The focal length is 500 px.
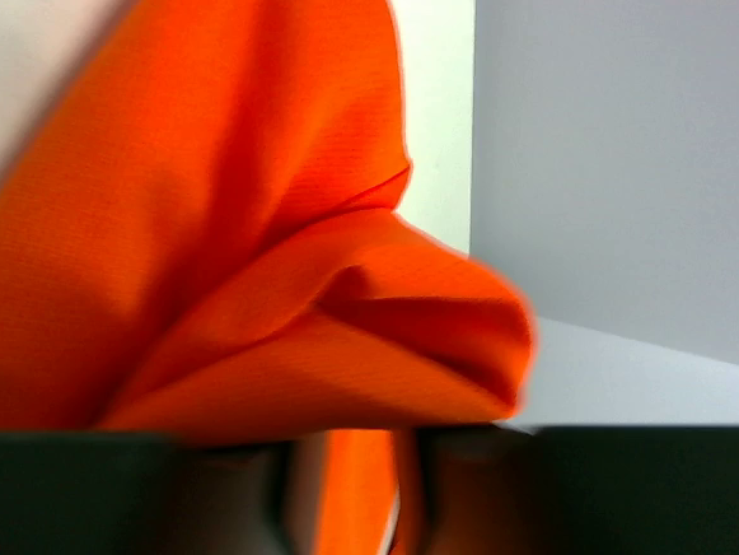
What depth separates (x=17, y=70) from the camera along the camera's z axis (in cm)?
6.4

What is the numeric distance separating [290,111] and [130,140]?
3.6cm

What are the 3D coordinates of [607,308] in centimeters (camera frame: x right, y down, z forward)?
(30.6, 4.0, 65.0)

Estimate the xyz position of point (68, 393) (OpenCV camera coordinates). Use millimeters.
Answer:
(-49, 19, 79)

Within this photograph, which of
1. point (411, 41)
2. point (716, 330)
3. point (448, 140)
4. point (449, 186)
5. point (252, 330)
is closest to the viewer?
point (252, 330)

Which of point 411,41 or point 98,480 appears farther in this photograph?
point 411,41

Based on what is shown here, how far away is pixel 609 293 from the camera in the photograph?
61.5 cm

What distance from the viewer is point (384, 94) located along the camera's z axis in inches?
4.55

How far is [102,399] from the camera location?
0.086 m

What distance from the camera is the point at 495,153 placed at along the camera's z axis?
0.469 metres

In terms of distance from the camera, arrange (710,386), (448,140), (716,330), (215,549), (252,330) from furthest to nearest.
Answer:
(710,386)
(716,330)
(448,140)
(252,330)
(215,549)

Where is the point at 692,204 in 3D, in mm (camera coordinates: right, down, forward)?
(275, -62, 431)

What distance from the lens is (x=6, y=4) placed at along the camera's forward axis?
0.060 metres

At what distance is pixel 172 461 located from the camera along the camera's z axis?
0.045 metres

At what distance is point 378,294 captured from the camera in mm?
95

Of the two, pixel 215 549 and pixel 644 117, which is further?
pixel 644 117

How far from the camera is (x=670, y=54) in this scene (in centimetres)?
32.2

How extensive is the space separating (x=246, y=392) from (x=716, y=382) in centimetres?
77.7

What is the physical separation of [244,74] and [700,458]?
3.85 inches

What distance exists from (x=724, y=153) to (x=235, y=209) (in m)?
0.404

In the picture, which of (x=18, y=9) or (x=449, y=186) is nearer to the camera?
(x=18, y=9)

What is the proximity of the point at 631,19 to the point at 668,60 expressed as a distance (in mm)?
39

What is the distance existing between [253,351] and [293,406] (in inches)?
0.51
